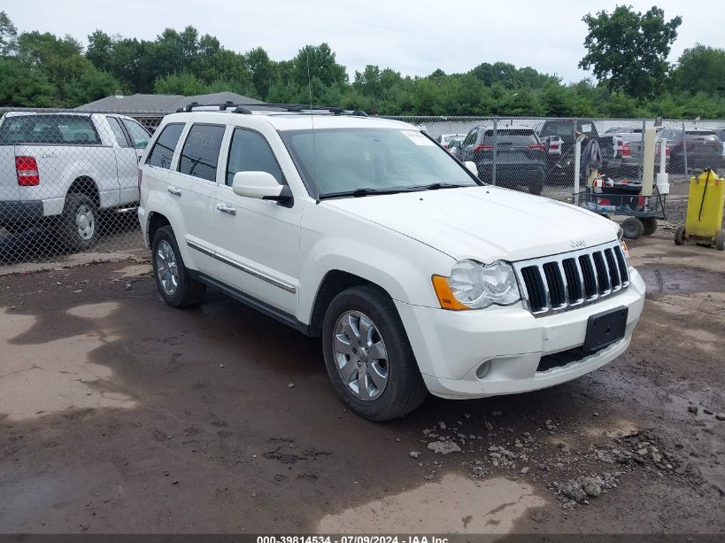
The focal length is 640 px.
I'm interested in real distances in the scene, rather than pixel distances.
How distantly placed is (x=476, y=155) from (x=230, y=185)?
975 cm

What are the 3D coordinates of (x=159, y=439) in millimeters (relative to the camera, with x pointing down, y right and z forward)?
(1004, -1211, 3795)

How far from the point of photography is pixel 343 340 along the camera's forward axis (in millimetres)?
4079

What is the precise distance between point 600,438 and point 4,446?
3540mm

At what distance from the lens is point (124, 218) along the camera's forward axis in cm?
1091

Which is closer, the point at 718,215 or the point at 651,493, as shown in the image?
the point at 651,493

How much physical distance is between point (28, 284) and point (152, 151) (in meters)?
2.47

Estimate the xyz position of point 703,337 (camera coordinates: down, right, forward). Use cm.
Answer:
(58, 300, 563)

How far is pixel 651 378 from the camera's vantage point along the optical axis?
4753 millimetres

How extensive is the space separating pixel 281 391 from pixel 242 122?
7.10ft

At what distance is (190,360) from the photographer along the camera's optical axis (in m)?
5.05

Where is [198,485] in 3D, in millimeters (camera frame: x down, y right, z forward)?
(1120, -857, 3325)

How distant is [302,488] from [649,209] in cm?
838

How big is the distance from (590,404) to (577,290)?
0.99 metres

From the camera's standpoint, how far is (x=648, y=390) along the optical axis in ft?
14.9

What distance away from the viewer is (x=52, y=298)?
686 centimetres

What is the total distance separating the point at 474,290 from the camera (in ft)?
11.4

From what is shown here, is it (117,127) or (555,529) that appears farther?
(117,127)

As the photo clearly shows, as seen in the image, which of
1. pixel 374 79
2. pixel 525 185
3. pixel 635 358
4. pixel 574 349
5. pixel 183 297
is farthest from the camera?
pixel 374 79

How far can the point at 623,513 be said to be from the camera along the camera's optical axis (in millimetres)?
3118

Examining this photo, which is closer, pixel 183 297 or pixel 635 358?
pixel 635 358

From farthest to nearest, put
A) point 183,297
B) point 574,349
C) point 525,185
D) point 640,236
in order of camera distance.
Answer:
point 525,185, point 640,236, point 183,297, point 574,349

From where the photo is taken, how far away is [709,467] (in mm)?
3526
